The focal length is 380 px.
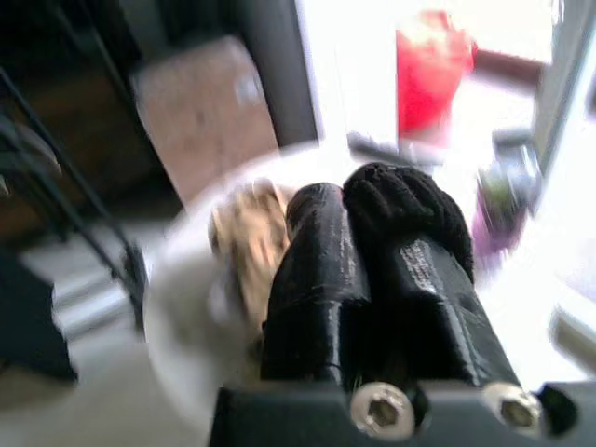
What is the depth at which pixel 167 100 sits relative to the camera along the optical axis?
1121 mm

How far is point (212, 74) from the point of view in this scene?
3.747 ft

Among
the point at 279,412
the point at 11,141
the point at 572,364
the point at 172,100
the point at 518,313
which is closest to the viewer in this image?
the point at 279,412

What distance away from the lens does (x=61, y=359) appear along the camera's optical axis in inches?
37.00

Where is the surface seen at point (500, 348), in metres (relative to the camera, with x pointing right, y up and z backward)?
(0.043, -0.027, -0.078)

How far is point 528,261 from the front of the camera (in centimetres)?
43.2

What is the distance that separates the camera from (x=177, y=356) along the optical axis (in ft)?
1.46

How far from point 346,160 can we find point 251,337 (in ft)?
1.29

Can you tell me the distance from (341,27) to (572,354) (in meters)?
1.03

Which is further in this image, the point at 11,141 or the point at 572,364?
the point at 572,364

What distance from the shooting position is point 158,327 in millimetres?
483

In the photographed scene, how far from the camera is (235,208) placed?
1.488 ft

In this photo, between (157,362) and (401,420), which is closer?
(401,420)

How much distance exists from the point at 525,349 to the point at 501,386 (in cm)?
36.4

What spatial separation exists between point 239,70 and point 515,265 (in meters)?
1.01

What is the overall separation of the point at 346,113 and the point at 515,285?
1.00m

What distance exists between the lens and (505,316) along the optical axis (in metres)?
0.39

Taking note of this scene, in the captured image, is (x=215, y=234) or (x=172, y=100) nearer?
(x=215, y=234)

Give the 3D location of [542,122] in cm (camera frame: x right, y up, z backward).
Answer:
(44.2, 17.3, -66.8)

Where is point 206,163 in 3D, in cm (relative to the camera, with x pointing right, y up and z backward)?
(-31.6, 19.2, -129.7)

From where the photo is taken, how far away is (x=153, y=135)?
3.820ft

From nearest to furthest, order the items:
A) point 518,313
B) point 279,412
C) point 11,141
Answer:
point 279,412 → point 518,313 → point 11,141

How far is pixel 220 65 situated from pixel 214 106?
0.416ft
